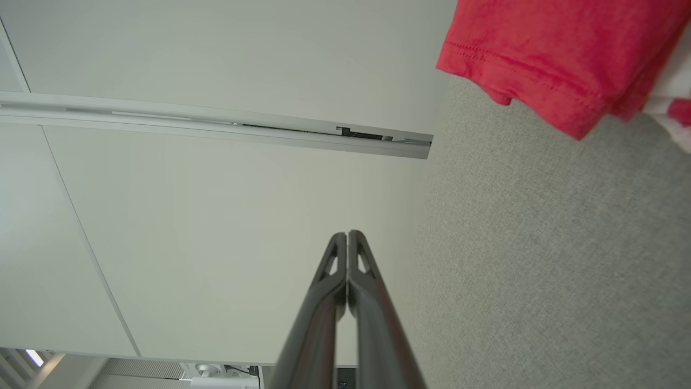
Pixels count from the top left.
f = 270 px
Input: In this picture, how far from the camera is the spot at (515,337)? A rough figure will do.
Output: approximately 7 inches
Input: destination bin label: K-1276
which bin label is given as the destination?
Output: K-1276
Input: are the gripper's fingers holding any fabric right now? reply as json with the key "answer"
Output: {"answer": "no"}
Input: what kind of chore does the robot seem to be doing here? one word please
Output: laundry
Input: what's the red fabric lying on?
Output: a grey textured surface
